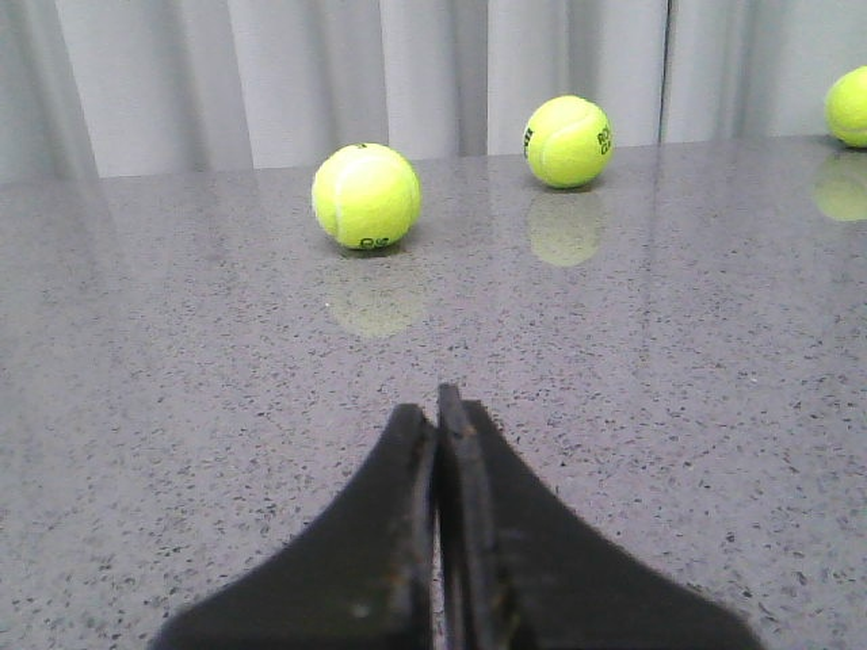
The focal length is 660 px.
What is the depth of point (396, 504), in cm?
8.3
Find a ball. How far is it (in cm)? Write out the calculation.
Pixel: (366, 192)
Edge pixels: (312, 196), (420, 196)
Apparent span = 420 - 312 = 108 px
True span: about 7.1 cm
Distance from the camera = focal length * true span / apparent span = 660 * 7.1 / 108 = 43.4 cm
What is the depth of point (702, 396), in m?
0.267
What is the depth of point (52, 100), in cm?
66.8
